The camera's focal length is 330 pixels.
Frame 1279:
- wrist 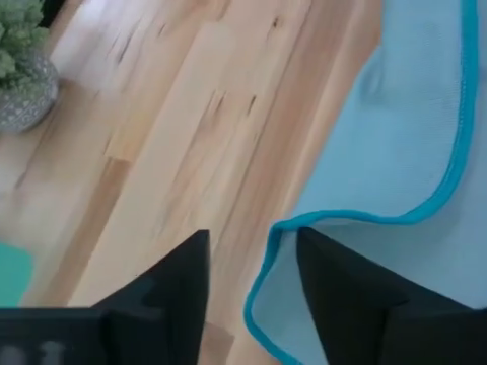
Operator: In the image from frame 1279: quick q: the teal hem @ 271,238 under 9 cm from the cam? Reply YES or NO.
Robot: NO
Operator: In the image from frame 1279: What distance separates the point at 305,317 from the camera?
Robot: roughly 18.4 cm
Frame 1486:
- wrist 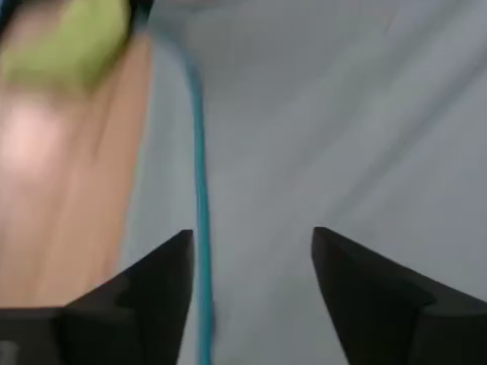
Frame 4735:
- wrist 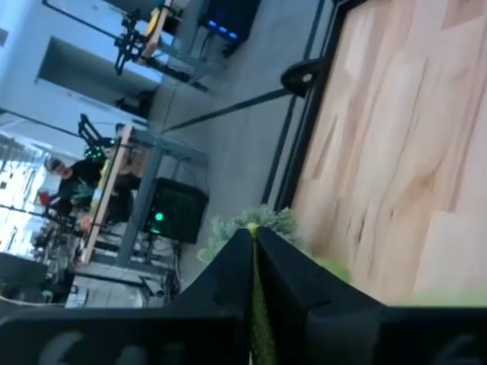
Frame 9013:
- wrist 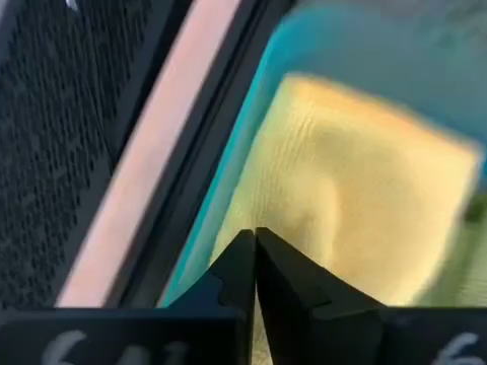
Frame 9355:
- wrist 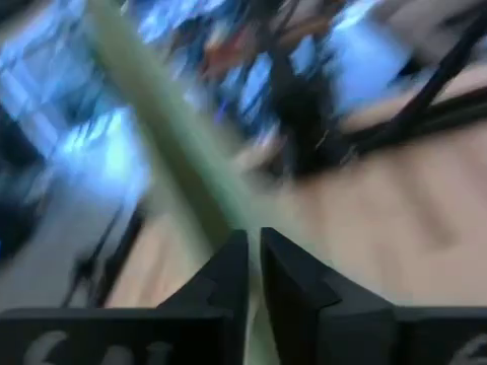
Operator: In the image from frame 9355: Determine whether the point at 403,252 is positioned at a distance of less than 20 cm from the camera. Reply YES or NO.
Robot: NO
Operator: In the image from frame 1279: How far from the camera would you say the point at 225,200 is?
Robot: roughly 23.1 cm
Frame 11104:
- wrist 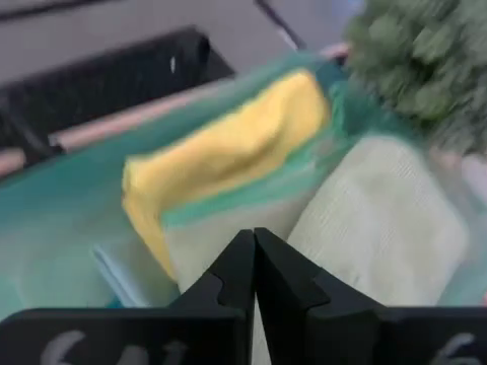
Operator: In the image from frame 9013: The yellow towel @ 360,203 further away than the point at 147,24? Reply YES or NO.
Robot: NO
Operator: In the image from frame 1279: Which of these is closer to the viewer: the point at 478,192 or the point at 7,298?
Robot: the point at 478,192
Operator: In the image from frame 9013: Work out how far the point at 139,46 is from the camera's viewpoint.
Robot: roughly 41.7 cm
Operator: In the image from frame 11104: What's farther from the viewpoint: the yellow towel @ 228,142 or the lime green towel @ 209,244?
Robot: the yellow towel
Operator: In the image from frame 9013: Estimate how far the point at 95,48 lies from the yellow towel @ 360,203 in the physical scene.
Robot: roughly 42.5 cm
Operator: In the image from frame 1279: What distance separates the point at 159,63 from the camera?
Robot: roughly 30.5 cm
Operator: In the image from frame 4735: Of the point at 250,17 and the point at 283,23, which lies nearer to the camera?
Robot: the point at 283,23
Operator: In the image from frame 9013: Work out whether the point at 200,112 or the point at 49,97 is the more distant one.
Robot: the point at 49,97
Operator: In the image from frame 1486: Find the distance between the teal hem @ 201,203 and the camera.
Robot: roughly 19.5 cm
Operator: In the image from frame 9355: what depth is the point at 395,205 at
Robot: roughly 42.9 cm
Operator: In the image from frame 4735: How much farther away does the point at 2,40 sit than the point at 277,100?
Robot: roughly 110.5 cm
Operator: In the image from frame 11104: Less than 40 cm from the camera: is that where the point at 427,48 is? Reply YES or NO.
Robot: YES
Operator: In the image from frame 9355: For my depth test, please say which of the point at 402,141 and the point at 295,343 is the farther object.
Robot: the point at 402,141
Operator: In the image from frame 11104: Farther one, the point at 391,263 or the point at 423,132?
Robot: the point at 423,132
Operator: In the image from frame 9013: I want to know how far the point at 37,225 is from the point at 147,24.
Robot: roughly 30.3 cm
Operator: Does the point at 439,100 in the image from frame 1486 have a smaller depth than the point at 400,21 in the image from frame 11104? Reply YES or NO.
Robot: YES
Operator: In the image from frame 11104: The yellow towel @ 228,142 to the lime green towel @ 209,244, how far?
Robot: roughly 6.8 cm
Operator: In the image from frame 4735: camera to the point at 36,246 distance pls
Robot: roughly 309.2 cm
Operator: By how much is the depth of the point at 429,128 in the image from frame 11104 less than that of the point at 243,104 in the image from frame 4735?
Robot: 253.8 cm
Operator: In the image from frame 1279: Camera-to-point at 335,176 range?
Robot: roughly 20.3 cm
